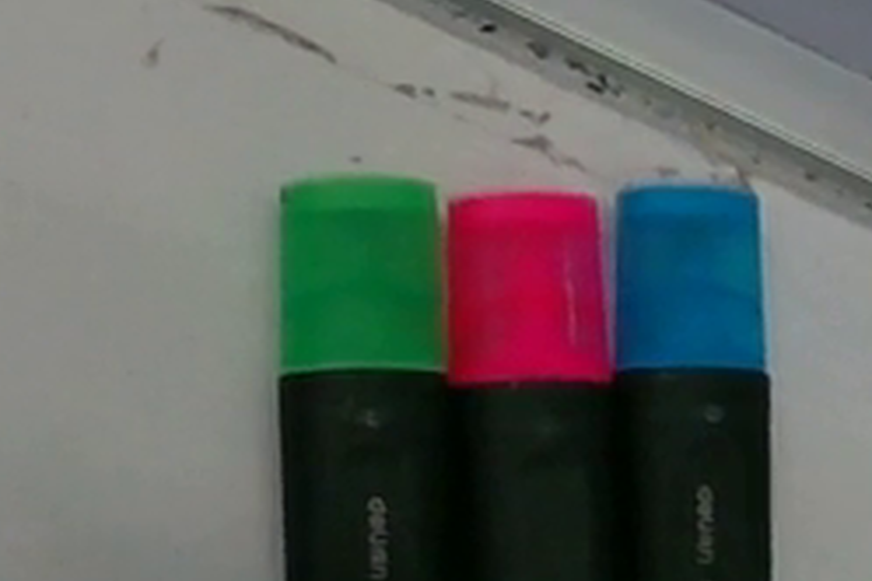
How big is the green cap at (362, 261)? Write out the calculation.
Actual span: about 3.1 cm
Edges: (362, 176), (362, 365)
Span in pixels = 365 - 176 = 189 px
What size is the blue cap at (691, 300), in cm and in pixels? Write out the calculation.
Actual span: about 3.2 cm
Edges: (691, 187), (691, 369)
Span in pixels = 369 - 187 = 182 px
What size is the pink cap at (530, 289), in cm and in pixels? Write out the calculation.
Actual span: about 3.1 cm
Edges: (530, 194), (530, 379)
Span in pixels = 379 - 194 = 185 px
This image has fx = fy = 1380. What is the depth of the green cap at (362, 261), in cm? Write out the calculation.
Distance = focal length * actual span / span in pixels = 1380 * 3.1 / 189 = 22.6 cm
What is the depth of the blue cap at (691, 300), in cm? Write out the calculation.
Distance = focal length * actual span / span in pixels = 1380 * 3.2 / 182 = 24.3 cm
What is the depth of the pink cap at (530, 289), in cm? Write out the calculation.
Distance = focal length * actual span / span in pixels = 1380 * 3.1 / 185 = 23.1 cm
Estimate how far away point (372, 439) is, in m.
0.216
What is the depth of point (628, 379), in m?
0.228
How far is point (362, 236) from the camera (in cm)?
22.0
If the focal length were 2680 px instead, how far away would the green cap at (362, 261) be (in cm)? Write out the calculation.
Distance = focal length * actual span / span in pixels = 2680 * 3.1 / 189 = 44.0 cm
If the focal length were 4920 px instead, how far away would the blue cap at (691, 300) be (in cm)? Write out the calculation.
Distance = focal length * actual span / span in pixels = 4920 * 3.2 / 182 = 86.5 cm
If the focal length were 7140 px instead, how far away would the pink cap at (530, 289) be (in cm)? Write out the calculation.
Distance = focal length * actual span / span in pixels = 7140 * 3.1 / 185 = 119.6 cm
